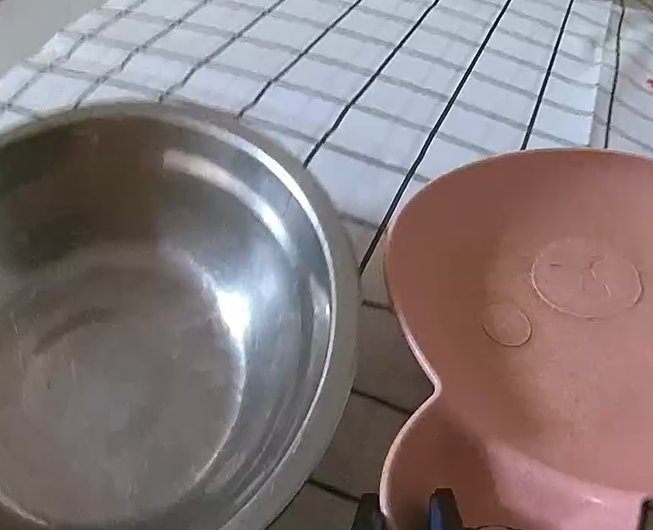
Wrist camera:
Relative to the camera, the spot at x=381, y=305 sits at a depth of 240 mm.
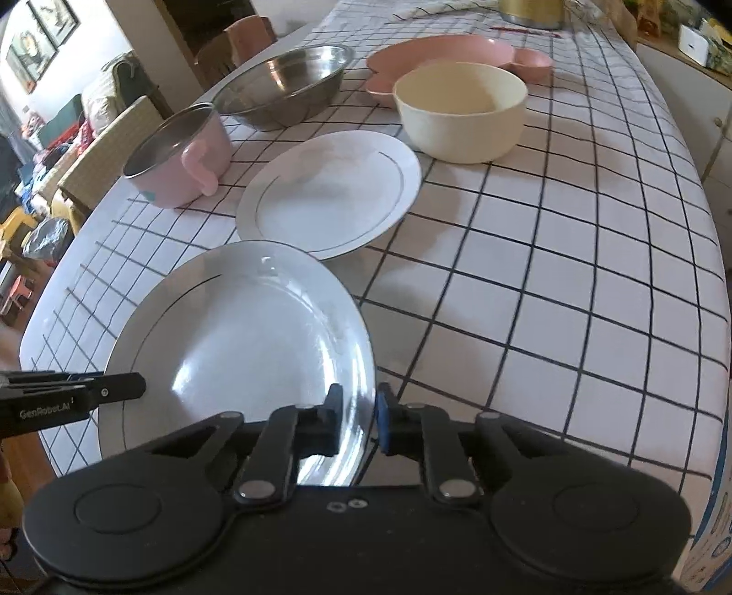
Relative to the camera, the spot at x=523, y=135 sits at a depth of 270 mm.
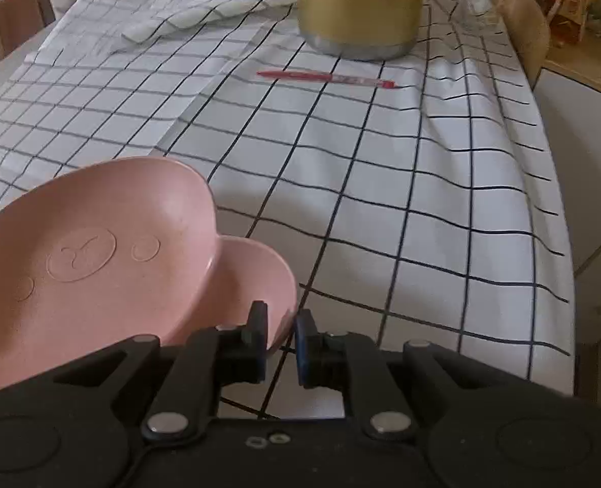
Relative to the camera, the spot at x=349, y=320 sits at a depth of 215 mm.
